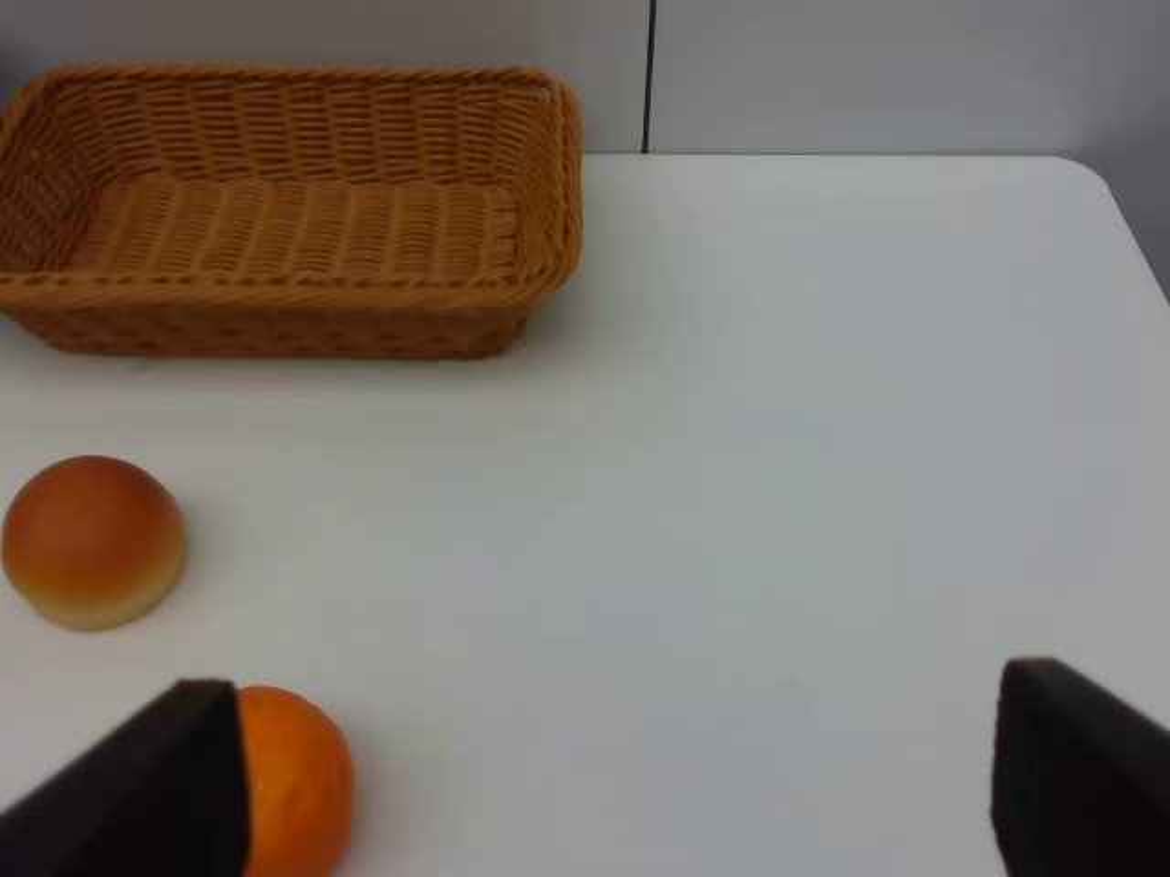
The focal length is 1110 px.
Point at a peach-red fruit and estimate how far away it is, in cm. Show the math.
Position in the image: (92, 541)
Edge pixels: (33, 477), (154, 608)
Span in pixels = √((154 - 33)² + (608 - 477)²) = 178 px
Real span ≈ 6.8 cm
Distance from the camera = focal length × real span / span in pixels = 1110 × 6.8 / 178 = 42.4 cm
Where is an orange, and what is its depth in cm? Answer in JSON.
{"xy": [295, 784], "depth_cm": 34.3}
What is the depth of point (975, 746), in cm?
42.3
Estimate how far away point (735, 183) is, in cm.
67.3
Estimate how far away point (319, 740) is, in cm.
36.0
